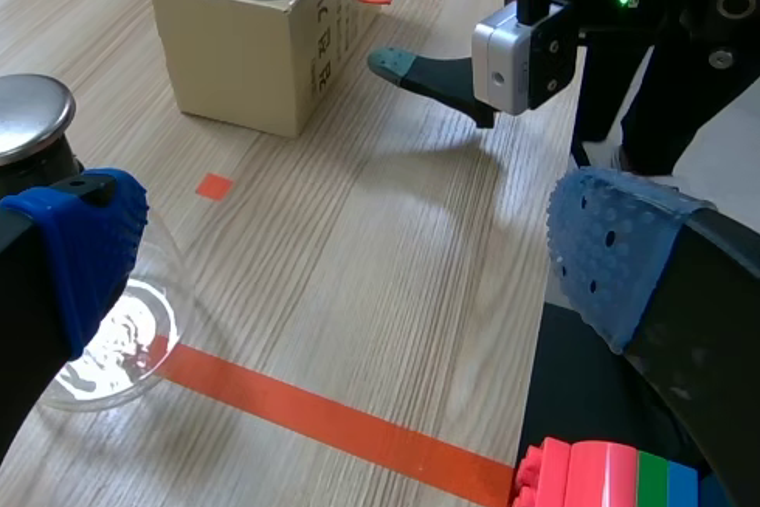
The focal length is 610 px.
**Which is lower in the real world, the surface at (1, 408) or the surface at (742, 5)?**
the surface at (742, 5)

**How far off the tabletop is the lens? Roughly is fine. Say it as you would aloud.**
twenty-eight centimetres

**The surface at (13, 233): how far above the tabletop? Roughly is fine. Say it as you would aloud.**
twenty-one centimetres

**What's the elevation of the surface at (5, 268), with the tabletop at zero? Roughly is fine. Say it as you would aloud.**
twenty-one centimetres

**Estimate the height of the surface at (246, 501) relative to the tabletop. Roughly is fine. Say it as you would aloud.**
zero centimetres

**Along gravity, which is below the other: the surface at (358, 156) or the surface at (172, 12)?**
the surface at (358, 156)

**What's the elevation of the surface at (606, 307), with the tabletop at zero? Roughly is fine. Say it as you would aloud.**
nineteen centimetres

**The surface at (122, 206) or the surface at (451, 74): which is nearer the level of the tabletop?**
the surface at (451, 74)

